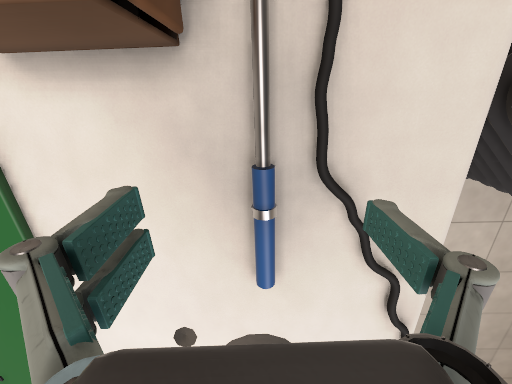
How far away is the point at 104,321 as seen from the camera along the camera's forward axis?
0.312 ft

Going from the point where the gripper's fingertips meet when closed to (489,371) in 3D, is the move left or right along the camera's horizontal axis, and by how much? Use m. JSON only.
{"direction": "right", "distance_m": 0.037}

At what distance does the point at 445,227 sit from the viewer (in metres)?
0.257

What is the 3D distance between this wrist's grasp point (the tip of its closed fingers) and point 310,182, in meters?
0.122

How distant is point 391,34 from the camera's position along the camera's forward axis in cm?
18.7

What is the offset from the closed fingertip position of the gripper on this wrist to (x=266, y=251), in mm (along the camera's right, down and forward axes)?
(11, 47, 114)

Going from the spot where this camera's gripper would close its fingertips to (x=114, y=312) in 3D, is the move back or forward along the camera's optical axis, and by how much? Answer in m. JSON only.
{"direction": "back", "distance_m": 0.031}

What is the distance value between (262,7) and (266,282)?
25.0 cm

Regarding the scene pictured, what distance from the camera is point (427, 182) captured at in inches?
9.29

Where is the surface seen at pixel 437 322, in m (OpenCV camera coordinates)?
(0.048, 0.034, 0.063)

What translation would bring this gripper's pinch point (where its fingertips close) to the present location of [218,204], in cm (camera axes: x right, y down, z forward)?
(-3.9, -0.1, 11.7)

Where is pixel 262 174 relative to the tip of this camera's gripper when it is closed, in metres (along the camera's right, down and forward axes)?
(0.006, -0.030, 0.080)

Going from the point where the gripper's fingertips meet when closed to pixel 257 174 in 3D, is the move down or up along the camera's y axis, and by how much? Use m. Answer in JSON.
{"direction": "up", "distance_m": 0.030}

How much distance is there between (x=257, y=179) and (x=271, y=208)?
0.033m

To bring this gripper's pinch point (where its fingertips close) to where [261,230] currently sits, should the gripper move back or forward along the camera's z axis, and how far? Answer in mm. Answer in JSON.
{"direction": "forward", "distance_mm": 104}

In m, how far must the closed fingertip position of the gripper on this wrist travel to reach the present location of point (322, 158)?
0.110

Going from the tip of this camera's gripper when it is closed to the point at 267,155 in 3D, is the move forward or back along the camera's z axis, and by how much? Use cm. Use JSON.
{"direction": "forward", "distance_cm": 8.3}

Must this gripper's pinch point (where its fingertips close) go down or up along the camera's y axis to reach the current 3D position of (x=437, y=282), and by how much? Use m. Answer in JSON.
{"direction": "down", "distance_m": 0.019}

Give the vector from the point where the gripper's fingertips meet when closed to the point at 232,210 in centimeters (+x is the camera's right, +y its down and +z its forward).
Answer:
(-2.5, 0.5, 12.0)
